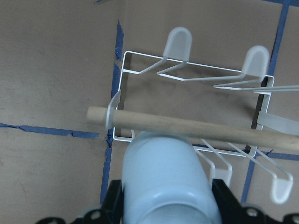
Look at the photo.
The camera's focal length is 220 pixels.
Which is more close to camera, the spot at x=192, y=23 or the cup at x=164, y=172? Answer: the cup at x=164, y=172
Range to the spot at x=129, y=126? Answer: 0.158 metres
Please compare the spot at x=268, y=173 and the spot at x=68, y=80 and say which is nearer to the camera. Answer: the spot at x=68, y=80
